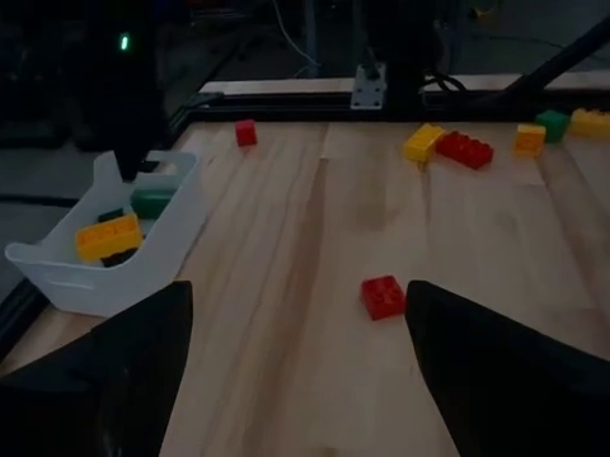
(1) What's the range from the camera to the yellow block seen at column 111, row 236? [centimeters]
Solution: 42.1
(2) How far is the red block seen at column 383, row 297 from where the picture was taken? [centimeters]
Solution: 36.7
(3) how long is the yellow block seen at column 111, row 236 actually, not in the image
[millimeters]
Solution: 63
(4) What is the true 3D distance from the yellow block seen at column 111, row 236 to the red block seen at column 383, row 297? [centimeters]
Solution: 27.5
